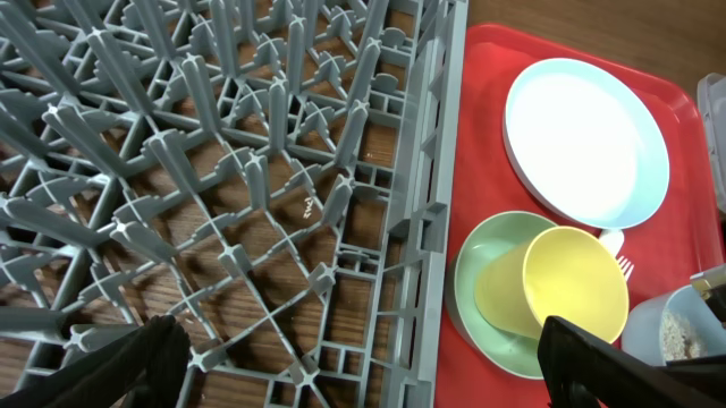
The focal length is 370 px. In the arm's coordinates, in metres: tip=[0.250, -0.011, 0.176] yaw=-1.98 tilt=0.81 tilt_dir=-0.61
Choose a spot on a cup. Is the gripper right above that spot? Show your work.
Cup: pixel (556, 278)
Where the gripper would land: (309, 332)
Offset right in the picture ≈ 0.177 m
Offset up in the picture ≈ 0.040 m
Picture right, in the arm's axes = (cos(yaw), sin(yaw)) = (cos(-1.98), sin(-1.98)) = (-0.398, -0.917)
Picture up, in the arm's axes = (-sin(yaw), cos(yaw)) = (0.917, -0.398)
Move = offset right * picture right + offset up * picture up = 0.177 * (-0.398, -0.917) + 0.040 * (0.917, -0.398) = (-0.034, -0.178) m
Target = tip + move = (0.250, -0.011) + (-0.034, -0.178) = (0.216, -0.189) m
Distance to move = sqrt((-0.034)^2 + (-0.178)^2) = 0.181 m
Lined up (within 0.02 m)? 0.181 >= 0.02, so no
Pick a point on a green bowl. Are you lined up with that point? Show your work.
Green bowl: pixel (513, 227)
Where the gripper would land: (309, 332)
Offset right in the picture ≈ 0.157 m
Offset up in the picture ≈ 0.082 m
Picture right, in the arm's axes = (cos(yaw), sin(yaw)) = (cos(-1.98), sin(-1.98)) = (-0.398, -0.917)
Picture up, in the arm's axes = (-sin(yaw), cos(yaw)) = (0.917, -0.398)
Move = offset right * picture right + offset up * picture up = 0.157 * (-0.398, -0.917) + 0.082 * (0.917, -0.398) = (0.013, -0.177) m
Target = tip + move = (0.250, -0.011) + (0.013, -0.177) = (0.263, -0.188) m
Distance to move = sqrt(0.013^2 + (-0.177)^2) = 0.177 m
Lined up (within 0.02 m)? 0.177 >= 0.02, so no
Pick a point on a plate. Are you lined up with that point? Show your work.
Plate: pixel (583, 137)
Where the gripper would land: (309, 332)
Offset right in the picture ≈ 0.272 m
Offset up in the picture ≈ 0.194 m
Picture right, in the arm's axes = (cos(yaw), sin(yaw)) = (cos(-1.98), sin(-1.98)) = (-0.398, -0.917)
Picture up, in the arm's axes = (-sin(yaw), cos(yaw)) = (0.917, -0.398)
Move = offset right * picture right + offset up * picture up = 0.272 * (-0.398, -0.917) + 0.194 * (0.917, -0.398) = (0.070, -0.327) m
Target = tip + move = (0.250, -0.011) + (0.070, -0.327) = (0.320, -0.338) m
Distance to move = sqrt(0.070^2 + (-0.327)^2) = 0.334 m
Lined up (within 0.02 m)? 0.334 >= 0.02, so no
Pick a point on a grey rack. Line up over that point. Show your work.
Grey rack: pixel (125, 86)
Where the gripper would land: (309, 332)
Offset right in the picture ≈ -0.135 m
Offset up in the picture ≈ 0.154 m
Picture right, in the arm's axes = (cos(yaw), sin(yaw)) = (cos(-1.98), sin(-1.98)) = (-0.398, -0.917)
Picture up, in the arm's axes = (-sin(yaw), cos(yaw)) = (0.917, -0.398)
Move = offset right * picture right + offset up * picture up = -0.135 * (-0.398, -0.917) + 0.154 * (0.917, -0.398) = (0.195, 0.063) m
Target = tip + move = (0.250, -0.011) + (0.195, 0.063) = (0.445, 0.052) m
Distance to move = sqrt(0.195^2 + 0.063^2) = 0.205 m
Already lined up (within 0.02 m)? 0.205 >= 0.02, so no
